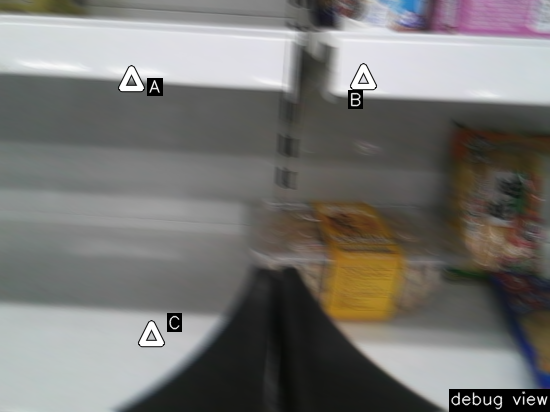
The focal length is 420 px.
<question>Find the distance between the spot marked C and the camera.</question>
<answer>~43.8 centimeters</answer>
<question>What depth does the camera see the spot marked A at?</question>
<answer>~23.0 centimeters</answer>
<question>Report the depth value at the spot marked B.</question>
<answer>~20.5 centimeters</answer>
